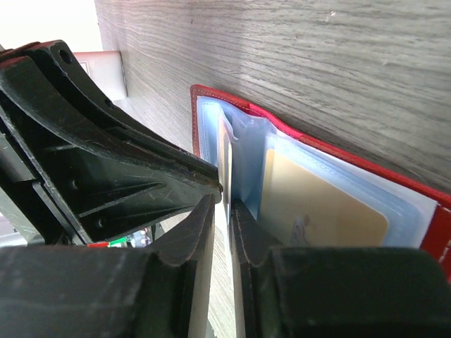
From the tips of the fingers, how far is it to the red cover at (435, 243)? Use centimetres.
approximately 9.6 centimeters
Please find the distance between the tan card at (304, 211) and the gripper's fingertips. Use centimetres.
approximately 4.8 centimeters
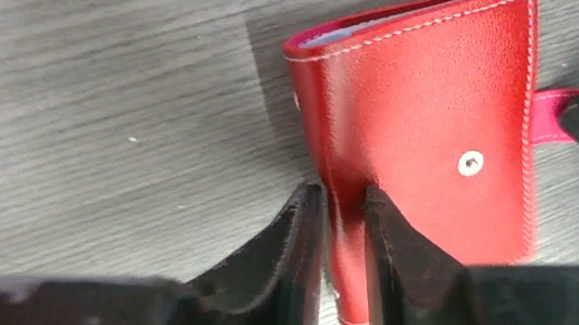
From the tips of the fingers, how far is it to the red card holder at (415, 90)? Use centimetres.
approximately 3.9 centimeters
